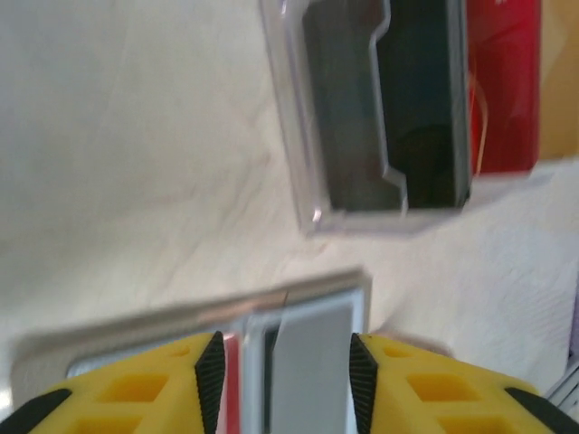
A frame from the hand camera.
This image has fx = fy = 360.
the point at (228, 105) distance from lens ... 14 centimetres
the point at (297, 387) range from camera ... 16 centimetres
the point at (432, 191) camera distance ... 14 centimetres
3D dist the point at (228, 105) to the point at (87, 23) ... 5 centimetres
camera depth of the point at (320, 153) ... 17 centimetres
lens-to-point at (381, 306) distance ... 21 centimetres
